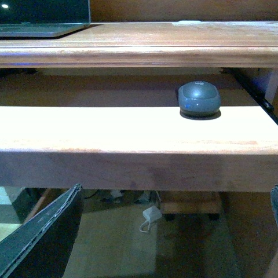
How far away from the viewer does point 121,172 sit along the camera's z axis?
206mm

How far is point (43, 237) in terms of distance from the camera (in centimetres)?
7.3

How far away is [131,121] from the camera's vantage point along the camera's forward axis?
0.294m

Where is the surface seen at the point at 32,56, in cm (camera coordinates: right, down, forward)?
(-13.9, -10.8, 31.3)

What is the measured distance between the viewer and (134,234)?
96.0 cm

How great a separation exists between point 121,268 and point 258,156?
82.9cm

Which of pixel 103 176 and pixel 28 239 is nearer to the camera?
pixel 28 239

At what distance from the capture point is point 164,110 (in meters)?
0.316

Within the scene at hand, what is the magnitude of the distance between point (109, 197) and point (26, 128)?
2.867ft

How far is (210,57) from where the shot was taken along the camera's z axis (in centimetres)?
28.7

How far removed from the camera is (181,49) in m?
0.292

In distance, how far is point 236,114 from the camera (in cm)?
29.6

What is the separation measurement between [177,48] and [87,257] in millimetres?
865

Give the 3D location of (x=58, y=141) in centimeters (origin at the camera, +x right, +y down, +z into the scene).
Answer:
(-7.2, 0.2, 21.2)

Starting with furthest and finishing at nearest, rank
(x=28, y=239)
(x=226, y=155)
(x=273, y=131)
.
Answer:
1. (x=273, y=131)
2. (x=226, y=155)
3. (x=28, y=239)

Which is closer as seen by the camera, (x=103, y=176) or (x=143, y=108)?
(x=103, y=176)

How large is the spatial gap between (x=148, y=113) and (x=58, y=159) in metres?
0.142
